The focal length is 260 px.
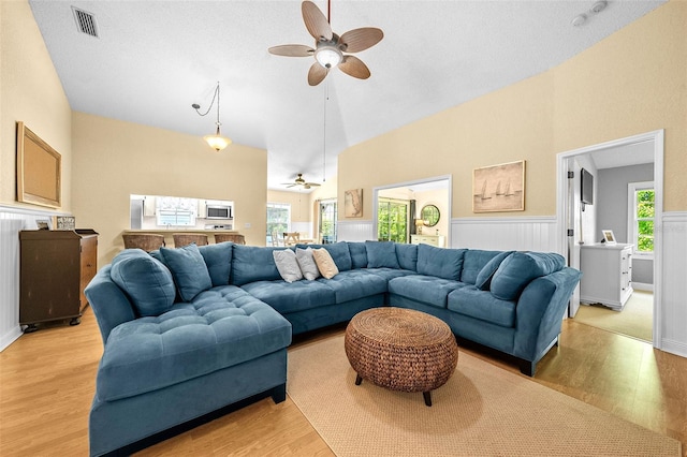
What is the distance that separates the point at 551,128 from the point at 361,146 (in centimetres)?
378

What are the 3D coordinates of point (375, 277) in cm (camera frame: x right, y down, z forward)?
(39, 60, 317)

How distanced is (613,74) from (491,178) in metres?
1.62

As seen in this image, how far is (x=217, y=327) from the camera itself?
4.97 ft

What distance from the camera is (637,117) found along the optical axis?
2717 millimetres

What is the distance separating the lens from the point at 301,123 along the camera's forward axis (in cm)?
567

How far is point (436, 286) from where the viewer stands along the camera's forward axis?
8.91 feet

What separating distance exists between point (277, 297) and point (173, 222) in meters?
4.60

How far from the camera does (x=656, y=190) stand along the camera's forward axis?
2623mm

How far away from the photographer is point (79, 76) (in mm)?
3996

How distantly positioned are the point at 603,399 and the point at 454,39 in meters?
3.81

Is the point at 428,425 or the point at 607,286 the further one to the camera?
the point at 607,286

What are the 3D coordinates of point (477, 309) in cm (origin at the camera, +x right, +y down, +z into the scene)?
(119, 72, 231)

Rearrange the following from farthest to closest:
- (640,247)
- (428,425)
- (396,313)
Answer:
1. (640,247)
2. (396,313)
3. (428,425)

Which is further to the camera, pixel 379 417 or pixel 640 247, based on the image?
pixel 640 247

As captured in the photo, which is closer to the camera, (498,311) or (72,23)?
(498,311)

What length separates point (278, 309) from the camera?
2.37 meters

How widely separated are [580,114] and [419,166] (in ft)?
7.81

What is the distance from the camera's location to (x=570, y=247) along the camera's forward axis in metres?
3.45

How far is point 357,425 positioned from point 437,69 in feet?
14.1

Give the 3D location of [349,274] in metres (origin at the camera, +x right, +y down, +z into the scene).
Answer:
(0.08, 0.59, 3.38)

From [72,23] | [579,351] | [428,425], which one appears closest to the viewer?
[428,425]

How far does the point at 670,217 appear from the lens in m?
2.51
